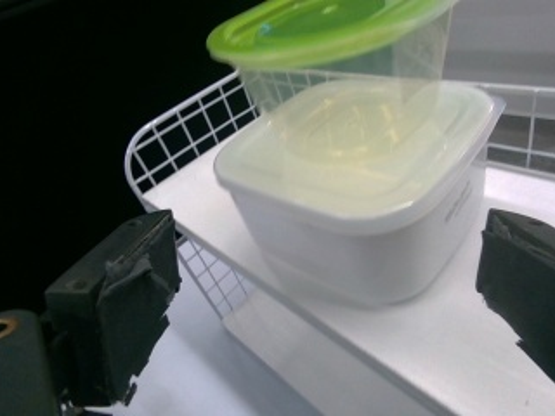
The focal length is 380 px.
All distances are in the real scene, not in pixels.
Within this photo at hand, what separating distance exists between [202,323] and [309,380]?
17.1 centimetres

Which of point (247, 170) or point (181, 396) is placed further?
point (181, 396)

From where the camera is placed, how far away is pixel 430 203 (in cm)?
14.7

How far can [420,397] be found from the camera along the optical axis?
14.6 centimetres

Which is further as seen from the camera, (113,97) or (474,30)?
(474,30)

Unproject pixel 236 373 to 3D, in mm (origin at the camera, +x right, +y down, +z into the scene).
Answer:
(-43, 177, 405)

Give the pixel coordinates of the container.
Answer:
(352, 233)

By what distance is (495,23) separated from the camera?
1.374 m

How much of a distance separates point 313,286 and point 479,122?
114 mm

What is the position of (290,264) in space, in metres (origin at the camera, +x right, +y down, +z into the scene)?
(0.008, 0.032, 0.217)

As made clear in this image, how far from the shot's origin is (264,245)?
0.224 meters

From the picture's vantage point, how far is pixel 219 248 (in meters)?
0.249

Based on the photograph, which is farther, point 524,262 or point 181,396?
point 181,396

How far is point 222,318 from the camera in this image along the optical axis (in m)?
0.465

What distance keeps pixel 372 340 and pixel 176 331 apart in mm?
366

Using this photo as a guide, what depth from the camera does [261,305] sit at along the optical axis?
445mm

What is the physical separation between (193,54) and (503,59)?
1.183 m

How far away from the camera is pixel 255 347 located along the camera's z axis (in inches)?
15.90

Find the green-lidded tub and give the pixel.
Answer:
(337, 30)
